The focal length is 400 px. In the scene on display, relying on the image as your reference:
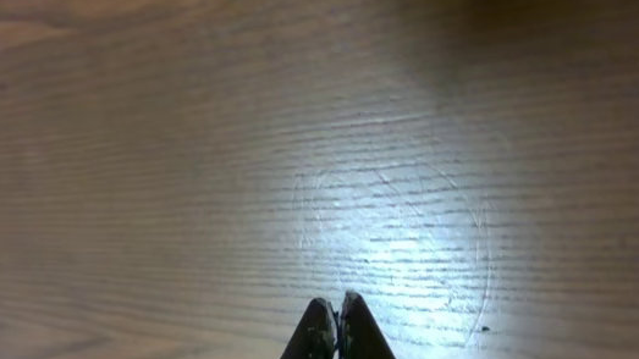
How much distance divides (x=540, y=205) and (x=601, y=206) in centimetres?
2.0

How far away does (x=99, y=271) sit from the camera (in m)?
0.237

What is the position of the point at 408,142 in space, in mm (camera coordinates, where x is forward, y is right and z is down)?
(154, 35, -14)

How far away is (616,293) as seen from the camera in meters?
0.150

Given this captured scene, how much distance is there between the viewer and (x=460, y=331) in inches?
6.99

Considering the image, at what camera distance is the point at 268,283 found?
201mm

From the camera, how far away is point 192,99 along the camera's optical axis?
0.176 metres

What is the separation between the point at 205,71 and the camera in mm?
170

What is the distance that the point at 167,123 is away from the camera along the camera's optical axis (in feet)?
0.606

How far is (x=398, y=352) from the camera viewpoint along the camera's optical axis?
19.2 centimetres

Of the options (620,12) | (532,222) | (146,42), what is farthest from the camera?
(146,42)

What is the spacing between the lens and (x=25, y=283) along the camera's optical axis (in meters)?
0.265

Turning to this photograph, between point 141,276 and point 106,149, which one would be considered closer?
point 106,149

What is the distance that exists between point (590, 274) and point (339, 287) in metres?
0.105

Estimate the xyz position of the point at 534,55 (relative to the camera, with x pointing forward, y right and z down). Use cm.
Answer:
(13.1, 7.2, -4.1)

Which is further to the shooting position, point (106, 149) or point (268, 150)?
point (106, 149)

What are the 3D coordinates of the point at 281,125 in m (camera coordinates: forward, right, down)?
(0.168, -0.016, -0.023)

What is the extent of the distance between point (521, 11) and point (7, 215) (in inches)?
11.47

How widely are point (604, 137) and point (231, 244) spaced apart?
0.536 ft

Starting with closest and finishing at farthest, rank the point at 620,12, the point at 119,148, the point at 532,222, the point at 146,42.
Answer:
1. the point at 620,12
2. the point at 532,222
3. the point at 146,42
4. the point at 119,148

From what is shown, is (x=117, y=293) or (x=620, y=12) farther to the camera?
(x=117, y=293)

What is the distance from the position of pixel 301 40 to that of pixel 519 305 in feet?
0.464

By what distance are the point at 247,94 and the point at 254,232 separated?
6.6 cm
